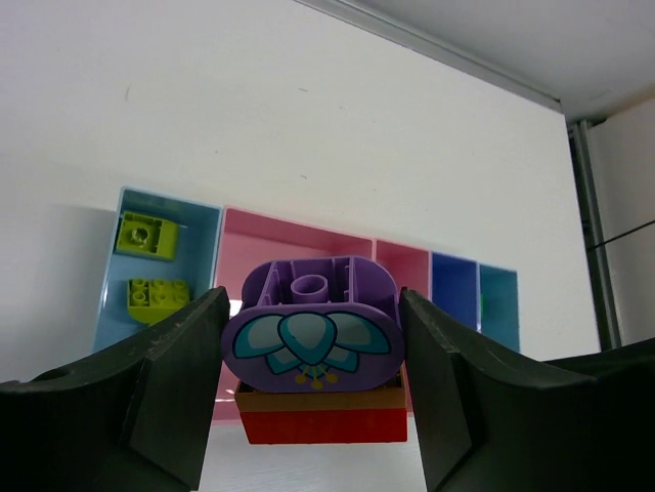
**Question:** The point at 468,392: less than 20 cm from camera?
[a] Yes
[b] No
**Answer:** [a] Yes

**Question:** Tell me by how much the point at 369,229 is farther from the camera than the point at 217,291.
[a] 34 cm
[b] 21 cm
[c] 58 cm
[d] 97 cm
**Answer:** [a] 34 cm

**Question:** Say the depth of the point at 432,100.
[a] 27 cm
[b] 12 cm
[c] 59 cm
**Answer:** [c] 59 cm

**Question:** how far away is the point at 298,138 from the camera in this shot
[a] 46 cm
[b] 30 cm
**Answer:** [a] 46 cm

**Question:** Compute the depth of the point at 160,448 in camera coordinates.
[a] 9 cm
[b] 5 cm
**Answer:** [a] 9 cm

**Question:** What is the distance between the camera and the point at 190,337?
[a] 60 cm
[b] 11 cm
[c] 19 cm
[d] 34 cm
**Answer:** [b] 11 cm

